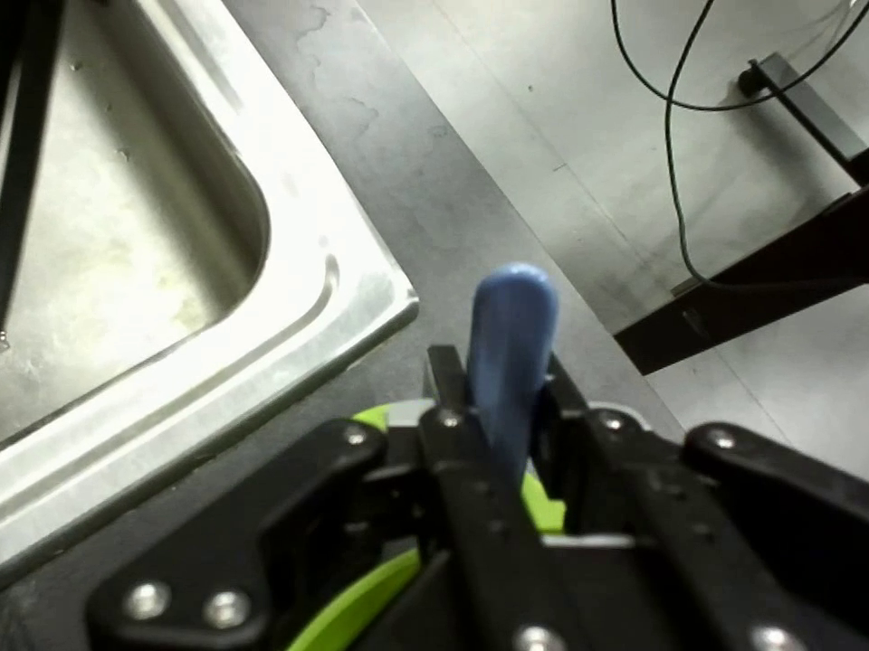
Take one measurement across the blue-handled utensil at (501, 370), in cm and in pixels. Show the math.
Physical span ≈ 1.7 cm
Edges: (467, 366), (545, 376)
Span in pixels = √((545 − 467)² + (376 − 366)²) = 79 px
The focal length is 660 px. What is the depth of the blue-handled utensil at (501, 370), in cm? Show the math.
Depth = focal length × physical span ÷ span in pixels = 660 × 1.7 ÷ 79 = 14.2 cm
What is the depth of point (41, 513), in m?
0.24
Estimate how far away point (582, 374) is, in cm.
28.1
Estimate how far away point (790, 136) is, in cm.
142.8
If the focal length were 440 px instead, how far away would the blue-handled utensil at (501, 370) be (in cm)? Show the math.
Depth = focal length × physical span ÷ span in pixels = 440 × 1.7 ÷ 79 = 9.5 cm
